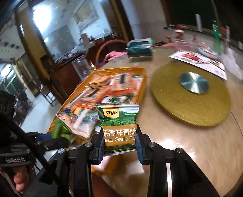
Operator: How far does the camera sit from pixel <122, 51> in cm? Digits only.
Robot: 148.1
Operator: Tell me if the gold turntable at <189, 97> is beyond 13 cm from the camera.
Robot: yes
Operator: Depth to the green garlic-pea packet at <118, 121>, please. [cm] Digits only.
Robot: 10.1
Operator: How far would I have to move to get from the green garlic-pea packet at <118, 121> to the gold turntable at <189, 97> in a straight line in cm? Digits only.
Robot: 23.0
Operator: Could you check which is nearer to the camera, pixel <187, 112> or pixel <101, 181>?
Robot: pixel <101, 181>
